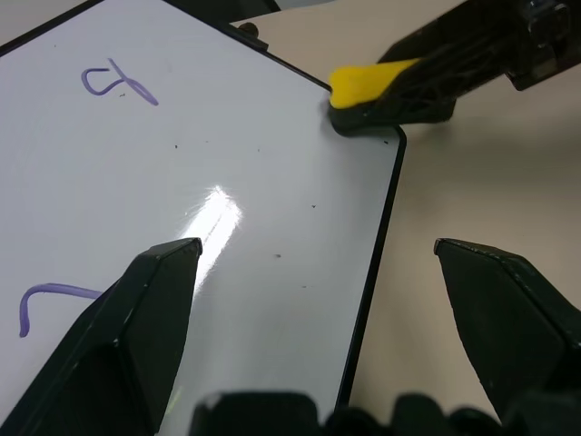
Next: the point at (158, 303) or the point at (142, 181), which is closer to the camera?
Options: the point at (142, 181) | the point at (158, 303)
the point at (158, 303)

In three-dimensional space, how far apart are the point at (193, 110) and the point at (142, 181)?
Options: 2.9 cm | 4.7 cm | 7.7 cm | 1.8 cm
4.7 cm

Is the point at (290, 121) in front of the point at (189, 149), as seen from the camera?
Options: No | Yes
No

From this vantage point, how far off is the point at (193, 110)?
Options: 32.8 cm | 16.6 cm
16.6 cm

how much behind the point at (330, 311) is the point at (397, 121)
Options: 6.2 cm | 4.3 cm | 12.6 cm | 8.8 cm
4.3 cm

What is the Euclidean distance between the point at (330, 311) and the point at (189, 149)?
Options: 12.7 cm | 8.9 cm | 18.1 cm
8.9 cm

